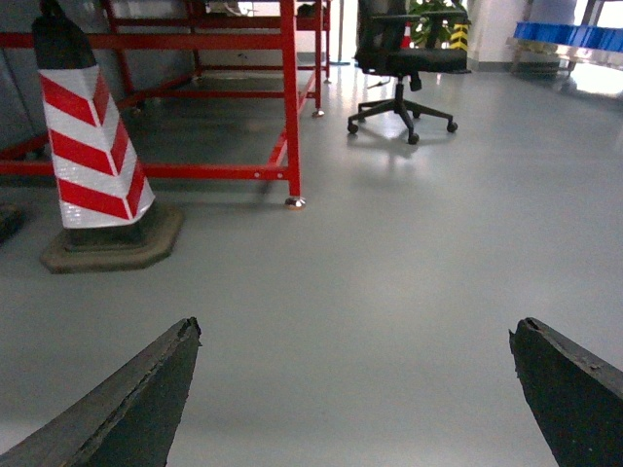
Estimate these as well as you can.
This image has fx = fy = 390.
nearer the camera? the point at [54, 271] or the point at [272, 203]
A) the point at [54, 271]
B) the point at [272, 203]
A
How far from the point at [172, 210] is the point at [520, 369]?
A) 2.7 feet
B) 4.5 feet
B
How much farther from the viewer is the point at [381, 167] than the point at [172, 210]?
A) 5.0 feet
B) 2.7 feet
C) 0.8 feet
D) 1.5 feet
D
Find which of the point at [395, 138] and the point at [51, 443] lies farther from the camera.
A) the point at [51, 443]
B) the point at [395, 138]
B
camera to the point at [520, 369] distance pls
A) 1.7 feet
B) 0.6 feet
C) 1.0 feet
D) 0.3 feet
D
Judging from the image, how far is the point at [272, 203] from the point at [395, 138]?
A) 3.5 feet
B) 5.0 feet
A
